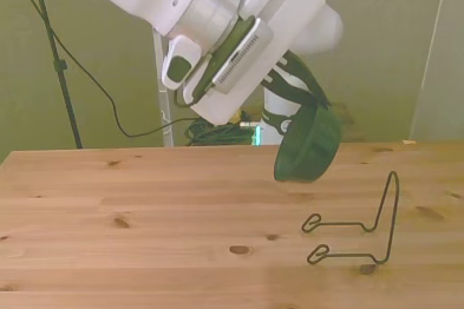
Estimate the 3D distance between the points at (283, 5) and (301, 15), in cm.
2.3
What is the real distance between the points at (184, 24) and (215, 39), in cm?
3.6
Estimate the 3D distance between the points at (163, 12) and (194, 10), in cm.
3.2
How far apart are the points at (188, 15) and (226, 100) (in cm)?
12.1
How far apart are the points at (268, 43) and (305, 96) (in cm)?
8.8
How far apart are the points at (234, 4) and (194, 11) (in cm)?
4.6
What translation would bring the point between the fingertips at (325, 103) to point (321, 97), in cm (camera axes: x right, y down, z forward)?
-0.9, -0.4, -1.8
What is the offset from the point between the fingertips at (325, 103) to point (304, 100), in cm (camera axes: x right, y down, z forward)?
-3.0, 0.0, -1.6
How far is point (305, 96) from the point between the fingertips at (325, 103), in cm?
3.6
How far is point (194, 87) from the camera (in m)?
0.552
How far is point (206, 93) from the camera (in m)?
0.563
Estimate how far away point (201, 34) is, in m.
0.492
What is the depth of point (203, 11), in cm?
47.8
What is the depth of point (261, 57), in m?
0.536
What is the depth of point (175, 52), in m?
0.511
